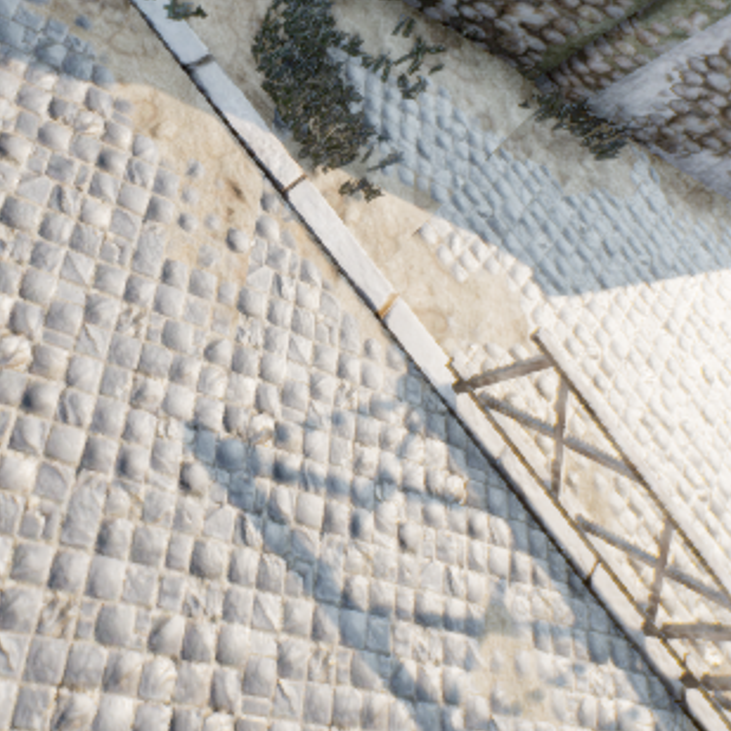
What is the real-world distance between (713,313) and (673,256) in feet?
3.00

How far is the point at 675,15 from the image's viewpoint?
853 cm

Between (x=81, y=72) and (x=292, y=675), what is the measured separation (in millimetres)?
4893

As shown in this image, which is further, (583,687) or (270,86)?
(583,687)

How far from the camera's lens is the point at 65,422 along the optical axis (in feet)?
16.9

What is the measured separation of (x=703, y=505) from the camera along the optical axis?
942cm

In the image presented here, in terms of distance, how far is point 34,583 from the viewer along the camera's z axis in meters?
4.84

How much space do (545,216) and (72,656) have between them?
6791mm

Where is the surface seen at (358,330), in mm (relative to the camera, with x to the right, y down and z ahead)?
(-94, -366, 6960)

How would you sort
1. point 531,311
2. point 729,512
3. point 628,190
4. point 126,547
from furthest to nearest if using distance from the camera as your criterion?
point 628,190 → point 729,512 → point 531,311 → point 126,547

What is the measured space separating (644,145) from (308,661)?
8497 mm

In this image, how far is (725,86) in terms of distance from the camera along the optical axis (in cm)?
979

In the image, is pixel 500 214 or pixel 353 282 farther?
pixel 500 214

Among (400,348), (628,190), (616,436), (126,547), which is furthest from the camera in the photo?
(628,190)

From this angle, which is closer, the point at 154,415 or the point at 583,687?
the point at 154,415

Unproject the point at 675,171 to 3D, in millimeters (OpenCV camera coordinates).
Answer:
(4453, -2913, 11374)

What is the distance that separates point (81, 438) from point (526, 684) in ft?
14.1

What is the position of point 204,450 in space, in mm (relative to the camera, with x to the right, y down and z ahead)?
(-1225, 595, 5760)

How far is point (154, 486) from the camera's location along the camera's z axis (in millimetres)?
5463

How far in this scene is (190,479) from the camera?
222 inches

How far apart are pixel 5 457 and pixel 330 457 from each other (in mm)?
2574

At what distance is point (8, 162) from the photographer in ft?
17.1

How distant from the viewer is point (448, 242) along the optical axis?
7.99 metres
